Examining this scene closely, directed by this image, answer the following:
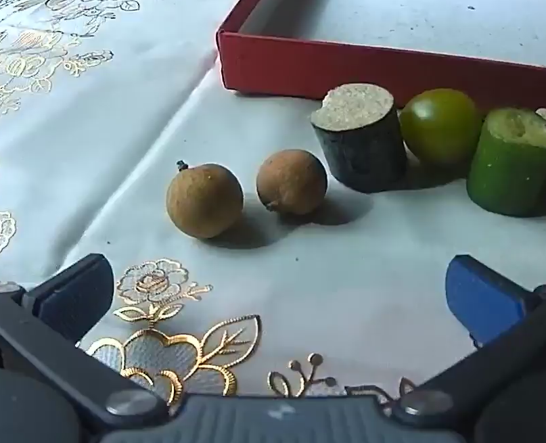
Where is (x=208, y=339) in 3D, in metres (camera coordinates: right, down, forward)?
(-0.020, 0.038, 0.156)

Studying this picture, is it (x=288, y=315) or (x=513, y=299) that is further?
(x=288, y=315)

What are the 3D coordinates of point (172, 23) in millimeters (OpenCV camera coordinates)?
(-71, -137, 327)

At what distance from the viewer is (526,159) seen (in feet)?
0.563

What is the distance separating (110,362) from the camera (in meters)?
0.151

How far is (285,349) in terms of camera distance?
0.496ft

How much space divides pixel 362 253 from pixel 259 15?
0.183 meters

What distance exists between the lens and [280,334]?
0.512ft

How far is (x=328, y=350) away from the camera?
0.150 meters

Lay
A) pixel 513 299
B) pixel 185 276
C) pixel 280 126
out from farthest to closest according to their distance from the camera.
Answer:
pixel 280 126 > pixel 185 276 > pixel 513 299

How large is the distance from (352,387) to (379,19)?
0.814 feet

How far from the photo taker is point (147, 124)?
0.247 meters

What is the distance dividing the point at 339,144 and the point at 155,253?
0.268 feet

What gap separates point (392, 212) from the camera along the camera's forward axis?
0.195m

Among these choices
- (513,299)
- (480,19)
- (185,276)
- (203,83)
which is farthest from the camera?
(480,19)

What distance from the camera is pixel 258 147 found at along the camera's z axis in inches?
8.97

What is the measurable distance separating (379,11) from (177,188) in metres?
0.215

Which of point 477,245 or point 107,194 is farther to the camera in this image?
point 107,194

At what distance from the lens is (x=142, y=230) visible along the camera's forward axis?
19.4 cm

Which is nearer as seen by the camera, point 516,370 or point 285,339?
point 516,370

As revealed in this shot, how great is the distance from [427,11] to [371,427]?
1.034 feet

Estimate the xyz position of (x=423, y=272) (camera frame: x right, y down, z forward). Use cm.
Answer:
(5.2, 1.9, 17.1)

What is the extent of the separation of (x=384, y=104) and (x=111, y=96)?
0.513ft
